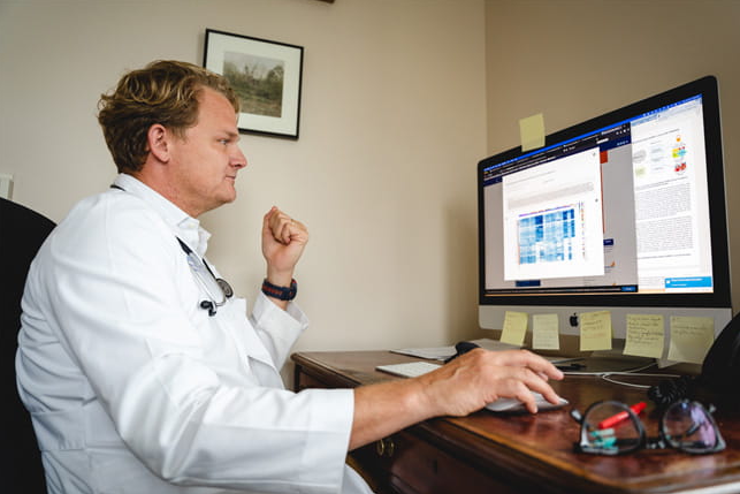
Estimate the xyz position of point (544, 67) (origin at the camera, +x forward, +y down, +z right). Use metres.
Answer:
(1.55, -0.59, 0.57)

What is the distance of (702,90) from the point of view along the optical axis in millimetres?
849

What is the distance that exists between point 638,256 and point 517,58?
101 cm

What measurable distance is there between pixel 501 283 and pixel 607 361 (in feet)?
1.05

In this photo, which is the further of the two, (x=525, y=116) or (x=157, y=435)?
(x=525, y=116)

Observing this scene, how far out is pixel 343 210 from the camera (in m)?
1.60

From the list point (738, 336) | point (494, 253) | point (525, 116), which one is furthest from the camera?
point (525, 116)

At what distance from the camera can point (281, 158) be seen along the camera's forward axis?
60.5 inches

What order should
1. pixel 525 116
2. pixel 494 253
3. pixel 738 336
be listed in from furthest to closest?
pixel 525 116 → pixel 494 253 → pixel 738 336

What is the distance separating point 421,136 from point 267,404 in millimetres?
1318

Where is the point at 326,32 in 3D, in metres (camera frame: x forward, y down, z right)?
(1.64, -0.74, -0.15)

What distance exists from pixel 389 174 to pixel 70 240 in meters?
1.13

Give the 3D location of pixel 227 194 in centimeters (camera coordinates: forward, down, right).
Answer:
(107, -12, -32)

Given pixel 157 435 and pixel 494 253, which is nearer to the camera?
pixel 157 435

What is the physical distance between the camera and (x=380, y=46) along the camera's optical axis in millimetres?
1705

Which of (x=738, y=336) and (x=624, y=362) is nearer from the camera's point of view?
(x=738, y=336)

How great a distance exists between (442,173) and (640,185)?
0.85 metres

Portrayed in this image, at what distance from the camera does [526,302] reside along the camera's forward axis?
3.99ft

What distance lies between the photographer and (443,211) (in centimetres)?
172

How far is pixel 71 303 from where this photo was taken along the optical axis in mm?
637

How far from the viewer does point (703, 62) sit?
1.07 meters

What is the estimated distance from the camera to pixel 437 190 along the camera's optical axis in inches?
67.9

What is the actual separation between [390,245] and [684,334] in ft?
3.07
